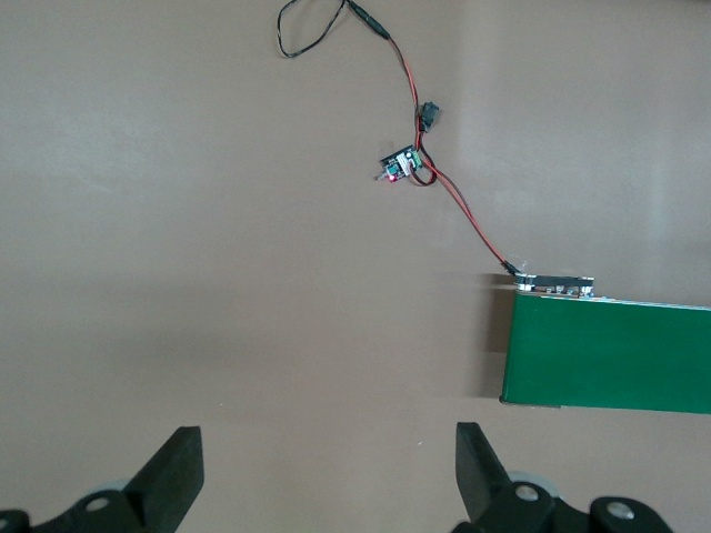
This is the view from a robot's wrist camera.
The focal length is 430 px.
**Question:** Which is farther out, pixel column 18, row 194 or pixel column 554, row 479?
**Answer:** Pixel column 554, row 479

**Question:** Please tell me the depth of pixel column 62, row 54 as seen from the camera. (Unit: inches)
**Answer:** About 22.3 inches

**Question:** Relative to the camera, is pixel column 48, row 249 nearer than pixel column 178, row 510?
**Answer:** No

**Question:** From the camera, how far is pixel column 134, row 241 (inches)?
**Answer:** About 23.7 inches

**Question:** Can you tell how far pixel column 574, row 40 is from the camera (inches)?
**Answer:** About 23.3 inches

